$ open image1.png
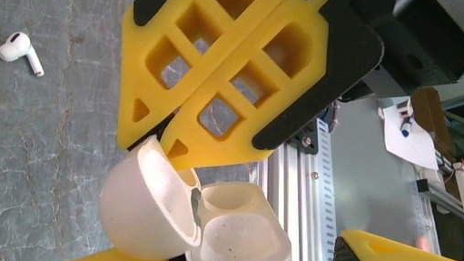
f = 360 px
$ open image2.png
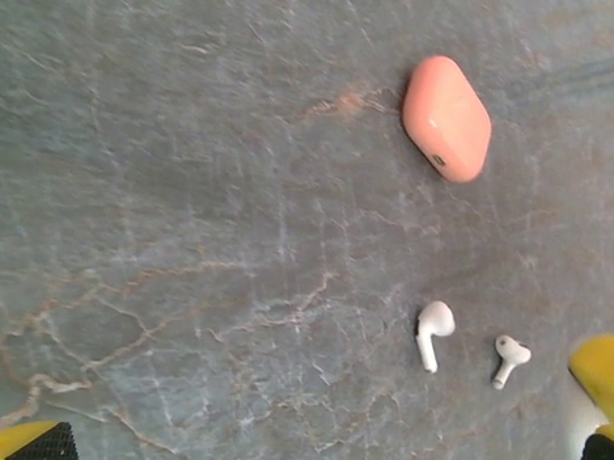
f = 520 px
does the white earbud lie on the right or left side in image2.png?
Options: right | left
right
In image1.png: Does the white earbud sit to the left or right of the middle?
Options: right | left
left
